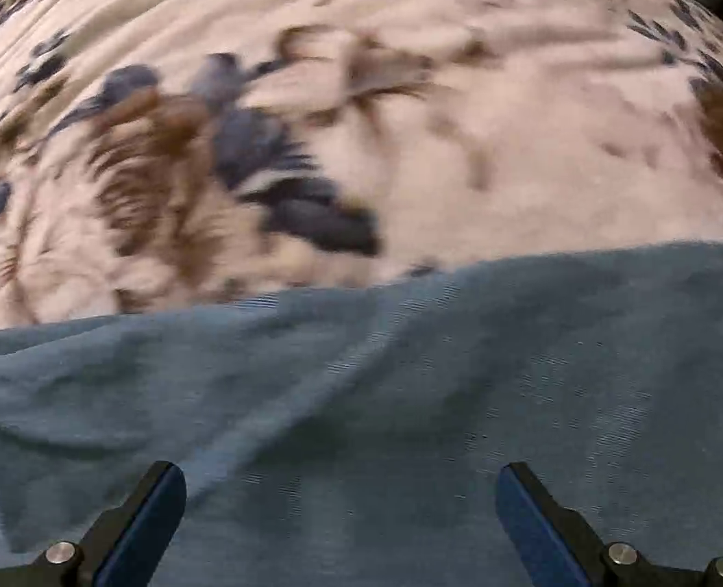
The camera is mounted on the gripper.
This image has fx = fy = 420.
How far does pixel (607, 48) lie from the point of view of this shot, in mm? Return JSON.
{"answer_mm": 207}

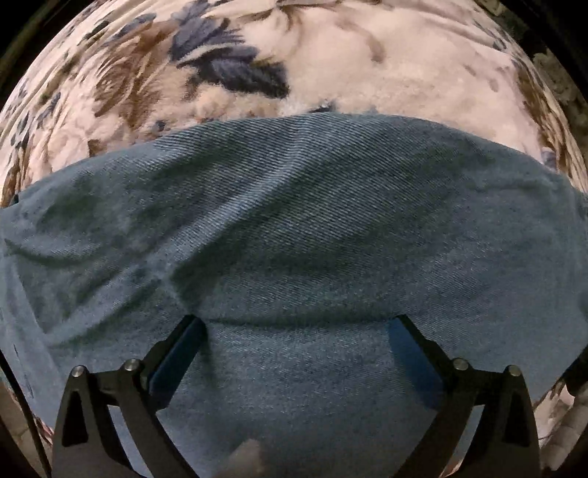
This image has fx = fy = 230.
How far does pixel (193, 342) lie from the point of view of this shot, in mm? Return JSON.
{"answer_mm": 87}

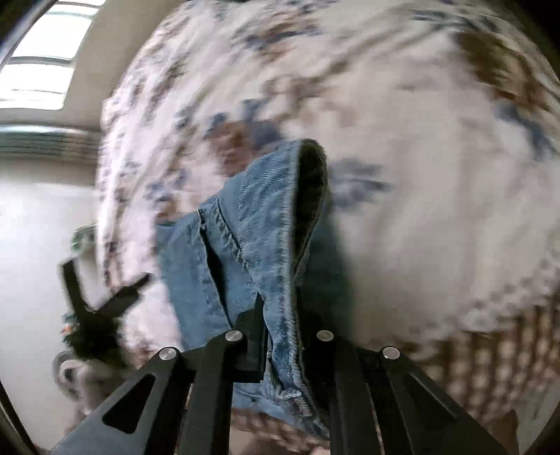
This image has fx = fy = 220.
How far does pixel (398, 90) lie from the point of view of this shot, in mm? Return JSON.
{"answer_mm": 154}

